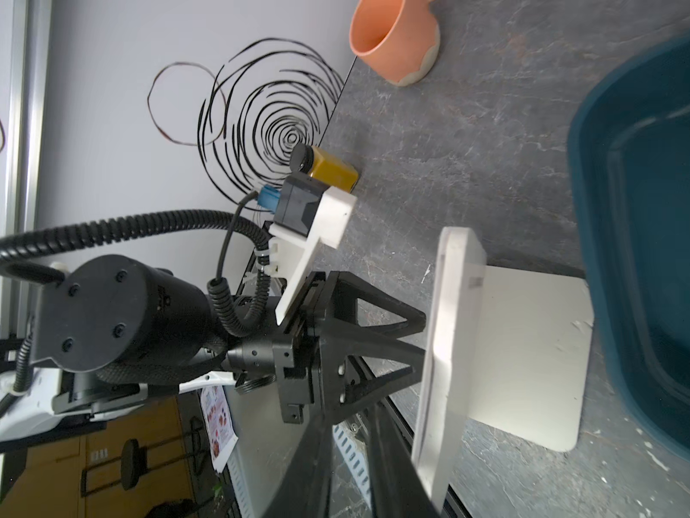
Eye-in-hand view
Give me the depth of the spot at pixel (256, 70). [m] From the viewpoint of this photo, the spot at pixel (256, 70) is 0.501 metres away.
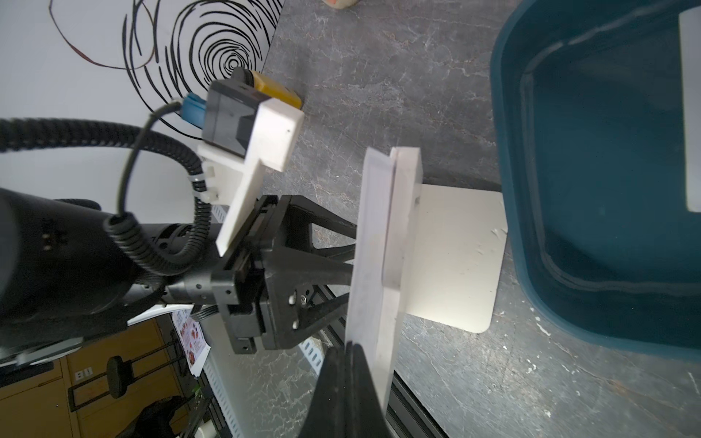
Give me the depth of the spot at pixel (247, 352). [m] From the viewpoint of this photo, the spot at pixel (247, 352) is 0.157 metres away.
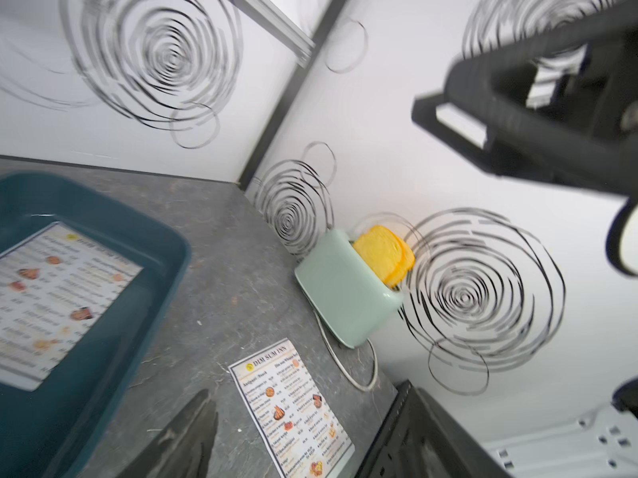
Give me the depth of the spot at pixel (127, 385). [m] From the viewpoint of this photo, the spot at pixel (127, 385) is 0.260 metres away.
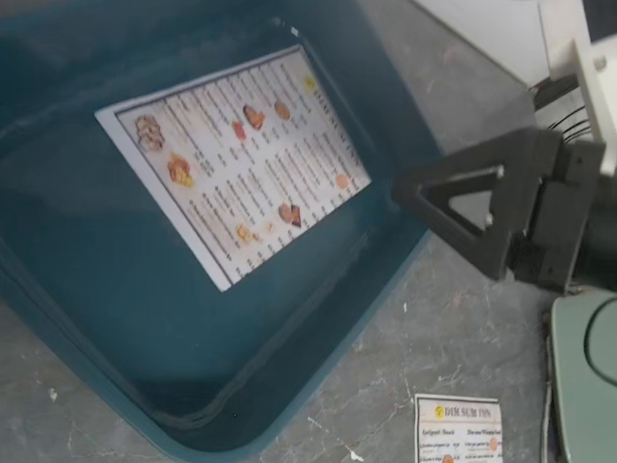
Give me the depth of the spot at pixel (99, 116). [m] From the viewpoint of this photo, the spot at pixel (99, 116) is 0.346 metres away.
